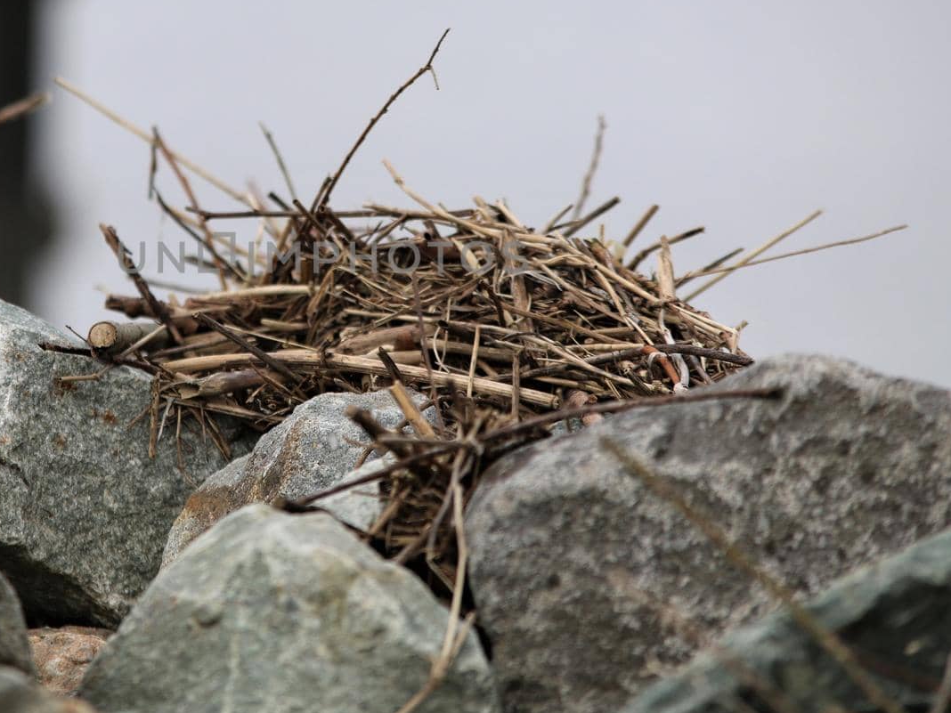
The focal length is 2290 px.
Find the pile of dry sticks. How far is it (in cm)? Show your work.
Position in the image: (416, 329)
Opposite edges: (45, 347), (746, 358)
Apparent span = √((746 − 45)² + (358 − 347)²) = 701 px
Actual span ≈ 52.3 cm
Depth = focal length × actual span ÷ apparent span = 2290 × 52.3 ÷ 701 = 170.9 cm
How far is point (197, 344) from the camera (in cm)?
175.1
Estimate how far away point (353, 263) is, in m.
1.788
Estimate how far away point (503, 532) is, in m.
1.354
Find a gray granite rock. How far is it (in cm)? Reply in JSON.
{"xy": [4, 424], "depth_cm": 160.0}
